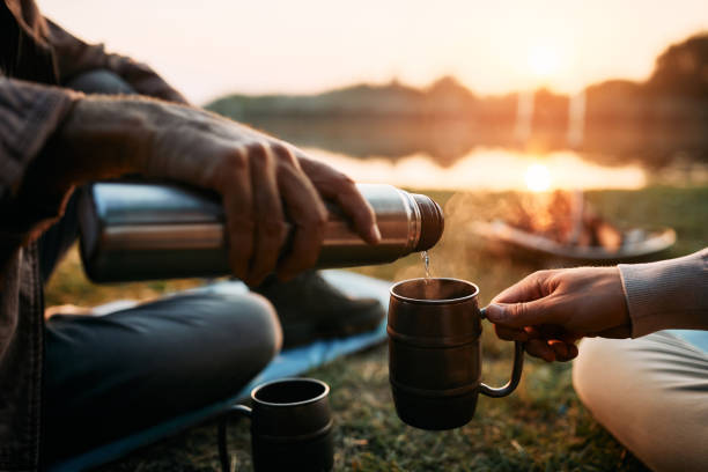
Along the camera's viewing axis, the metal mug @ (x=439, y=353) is 51.5 centimeters out.
